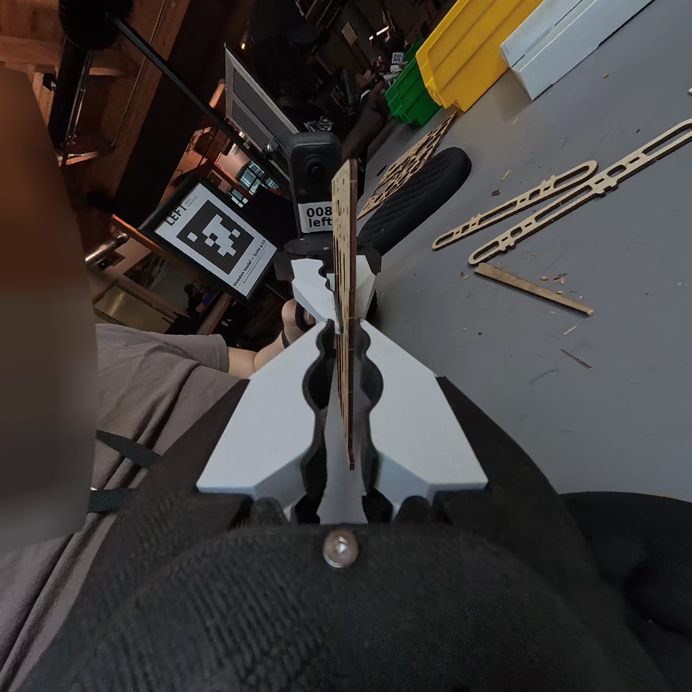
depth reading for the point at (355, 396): 9.7 inches.
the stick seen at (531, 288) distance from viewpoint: 6.8 inches.
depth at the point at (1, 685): 6.6 inches.
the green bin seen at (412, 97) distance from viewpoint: 25.2 inches.
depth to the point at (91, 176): 190.4 inches.
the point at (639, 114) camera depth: 7.5 inches.
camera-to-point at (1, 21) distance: 100.1 inches.
